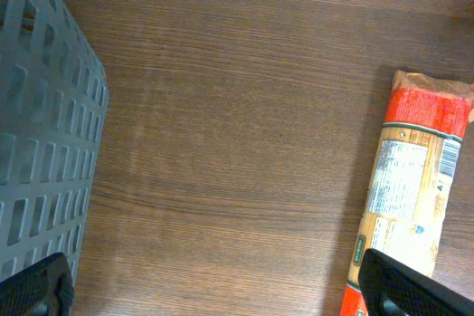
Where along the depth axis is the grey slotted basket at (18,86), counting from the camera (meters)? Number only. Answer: 0.177
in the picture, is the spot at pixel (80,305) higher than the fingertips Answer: no
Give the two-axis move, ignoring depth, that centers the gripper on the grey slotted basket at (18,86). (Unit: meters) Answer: left by 0.120 and up by 0.037
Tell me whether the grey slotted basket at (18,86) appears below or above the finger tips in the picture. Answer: above
